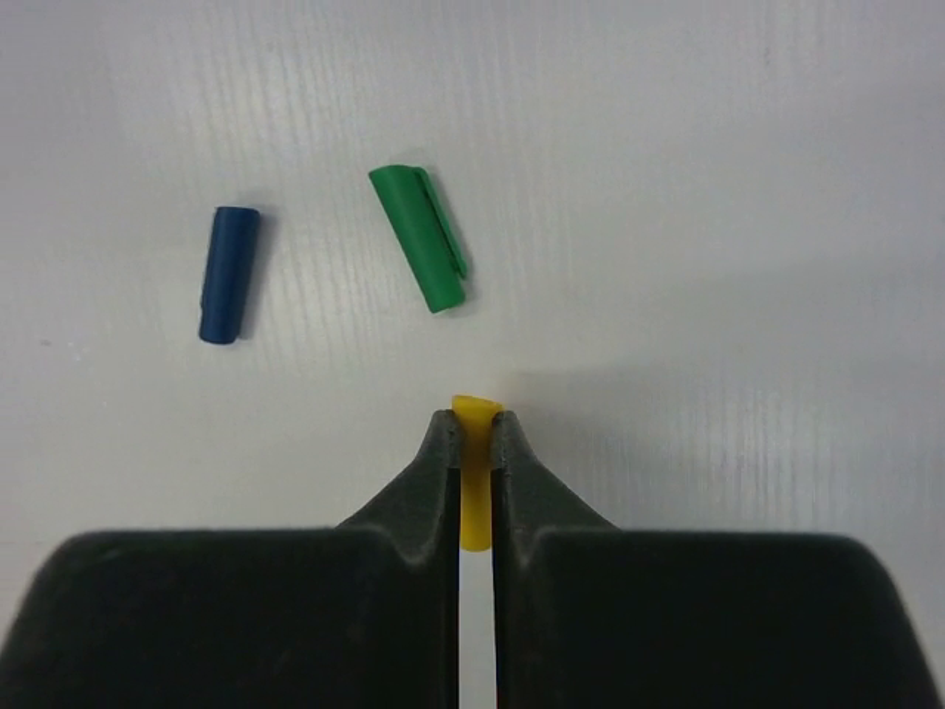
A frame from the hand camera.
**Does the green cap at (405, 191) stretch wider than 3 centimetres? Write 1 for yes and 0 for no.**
0

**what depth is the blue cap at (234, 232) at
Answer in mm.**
166 millimetres

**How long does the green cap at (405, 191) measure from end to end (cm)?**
4.1 centimetres

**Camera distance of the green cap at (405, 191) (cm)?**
15.5 centimetres

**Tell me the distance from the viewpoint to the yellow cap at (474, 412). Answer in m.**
0.141 metres

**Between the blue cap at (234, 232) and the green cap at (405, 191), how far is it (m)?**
0.053 metres

